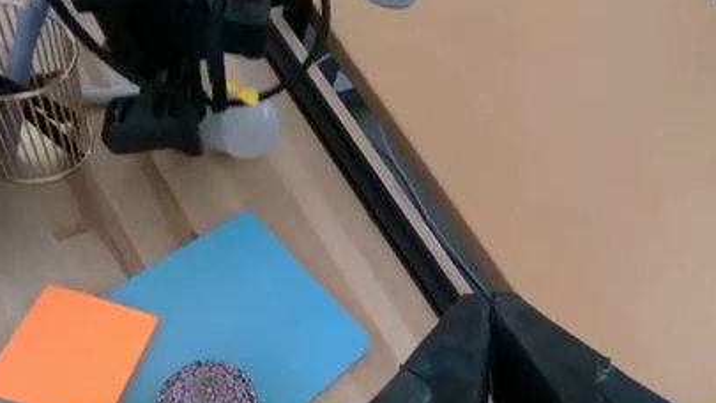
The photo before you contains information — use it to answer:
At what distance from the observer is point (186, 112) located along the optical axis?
15.67 inches

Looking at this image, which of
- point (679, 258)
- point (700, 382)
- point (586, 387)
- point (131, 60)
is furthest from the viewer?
point (679, 258)

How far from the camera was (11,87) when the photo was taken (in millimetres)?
386

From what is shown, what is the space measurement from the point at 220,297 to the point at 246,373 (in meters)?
0.062

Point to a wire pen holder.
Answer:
(15, 87)

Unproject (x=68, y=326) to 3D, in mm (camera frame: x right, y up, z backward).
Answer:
(-191, -84, -408)

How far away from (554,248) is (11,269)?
1.497 feet

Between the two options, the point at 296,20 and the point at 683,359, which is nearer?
the point at 683,359

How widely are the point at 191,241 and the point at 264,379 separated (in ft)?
0.405

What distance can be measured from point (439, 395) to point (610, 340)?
0.526 m

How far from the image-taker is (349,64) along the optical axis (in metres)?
0.617

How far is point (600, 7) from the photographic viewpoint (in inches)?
31.92

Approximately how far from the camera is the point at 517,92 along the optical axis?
66.5cm

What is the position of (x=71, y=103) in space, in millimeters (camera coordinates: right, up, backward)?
(-195, 67, -429)

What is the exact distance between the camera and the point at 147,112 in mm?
395

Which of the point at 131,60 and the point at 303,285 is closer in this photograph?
the point at 131,60

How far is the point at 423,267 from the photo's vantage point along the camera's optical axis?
0.506 metres

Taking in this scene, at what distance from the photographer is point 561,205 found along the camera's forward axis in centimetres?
59.4
